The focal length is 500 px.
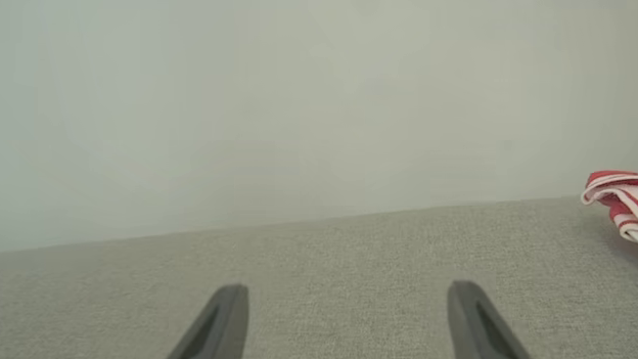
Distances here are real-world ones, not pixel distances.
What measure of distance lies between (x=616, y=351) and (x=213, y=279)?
8.75 inches

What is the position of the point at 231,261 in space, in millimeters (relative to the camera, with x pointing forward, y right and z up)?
(329, -56, -52)

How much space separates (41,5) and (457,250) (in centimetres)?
47.0

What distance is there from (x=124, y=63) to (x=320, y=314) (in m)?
0.39

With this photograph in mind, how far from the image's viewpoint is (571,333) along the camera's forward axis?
200 millimetres

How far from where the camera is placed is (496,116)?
487 mm

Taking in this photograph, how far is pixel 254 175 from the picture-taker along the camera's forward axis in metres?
0.55

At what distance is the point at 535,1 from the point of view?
455 mm

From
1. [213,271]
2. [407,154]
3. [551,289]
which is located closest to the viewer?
[551,289]

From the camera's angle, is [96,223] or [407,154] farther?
[96,223]

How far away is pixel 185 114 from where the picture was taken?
21.47 inches

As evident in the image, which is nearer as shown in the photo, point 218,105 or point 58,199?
point 218,105

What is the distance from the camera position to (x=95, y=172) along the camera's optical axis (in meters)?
0.58

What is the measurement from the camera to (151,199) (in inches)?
22.90

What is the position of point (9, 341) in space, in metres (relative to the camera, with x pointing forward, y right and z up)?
(0.279, -0.170, -0.088)

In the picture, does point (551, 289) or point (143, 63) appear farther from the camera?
point (143, 63)

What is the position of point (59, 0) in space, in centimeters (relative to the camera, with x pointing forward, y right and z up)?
(53.4, -24.1, 16.4)

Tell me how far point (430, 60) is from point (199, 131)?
9.45 inches

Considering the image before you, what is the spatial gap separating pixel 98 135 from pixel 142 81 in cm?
8.0

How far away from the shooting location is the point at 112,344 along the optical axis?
10.09 inches

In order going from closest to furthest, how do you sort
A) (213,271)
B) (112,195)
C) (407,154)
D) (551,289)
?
(551,289) → (213,271) → (407,154) → (112,195)

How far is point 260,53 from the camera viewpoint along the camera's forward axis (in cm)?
51.3

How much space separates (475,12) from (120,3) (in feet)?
1.07
